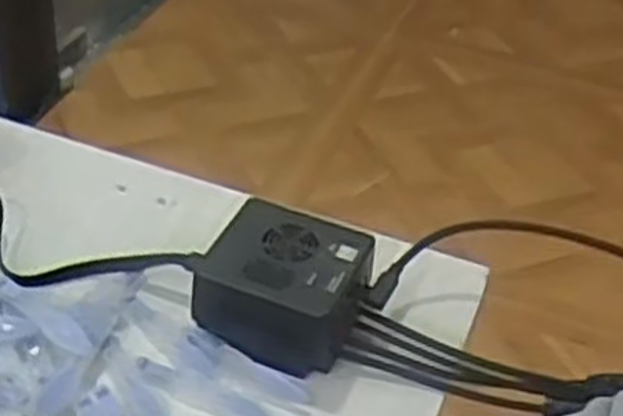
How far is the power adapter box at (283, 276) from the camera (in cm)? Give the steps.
Opposite edges: (195, 262), (356, 317)
Real size ≈ 9.2 cm
Size in pixels = sqrt((356 - 195)^2 + (317 - 262)^2) = 170 px
Focal length ≈ 990 px
Distance = focal length * real size / size in pixels = 990 * 9.2 / 170 = 53.6 cm
